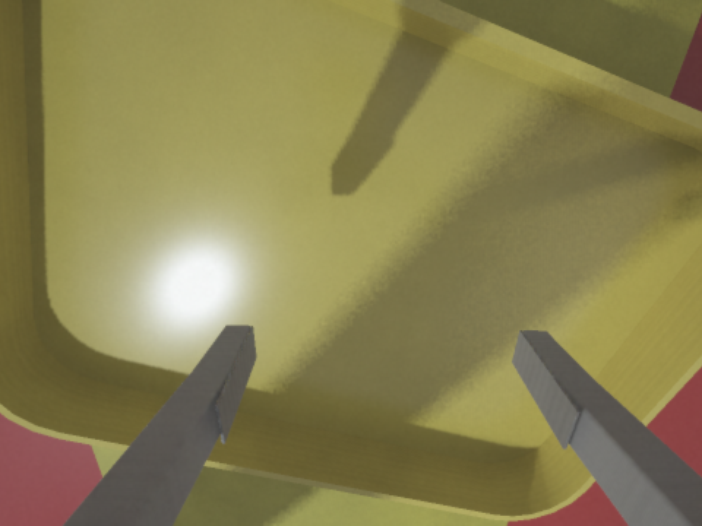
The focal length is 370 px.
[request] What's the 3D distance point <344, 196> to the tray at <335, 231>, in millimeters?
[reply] about 15 millimeters
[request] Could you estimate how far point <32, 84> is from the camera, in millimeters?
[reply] about 122 millimeters
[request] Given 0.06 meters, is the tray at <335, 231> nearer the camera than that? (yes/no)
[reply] no
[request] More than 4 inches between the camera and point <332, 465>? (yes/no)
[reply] yes
